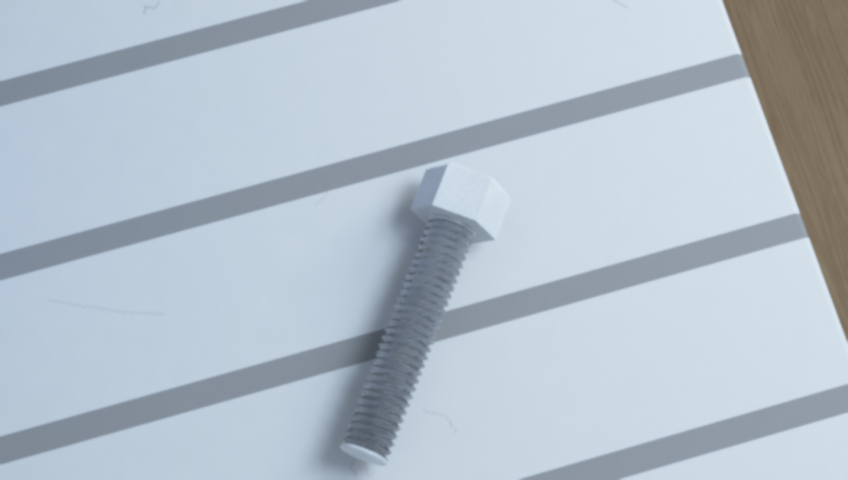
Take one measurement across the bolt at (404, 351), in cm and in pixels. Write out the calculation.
True span ≈ 9.6 cm
Edges: (363, 460), (473, 170)
Apparent span = √((473 - 363)² + (460 - 170)²) = 310 px
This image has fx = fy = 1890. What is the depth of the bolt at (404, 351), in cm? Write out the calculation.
Depth = focal length × true span / apparent span = 1890 × 9.6 / 310 = 58.5 cm
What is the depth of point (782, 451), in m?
0.59
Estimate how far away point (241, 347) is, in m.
0.60
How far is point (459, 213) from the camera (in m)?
0.59
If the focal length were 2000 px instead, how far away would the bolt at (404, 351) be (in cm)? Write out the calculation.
Depth = focal length × true span / apparent span = 2000 × 9.6 / 310 = 61.9 cm
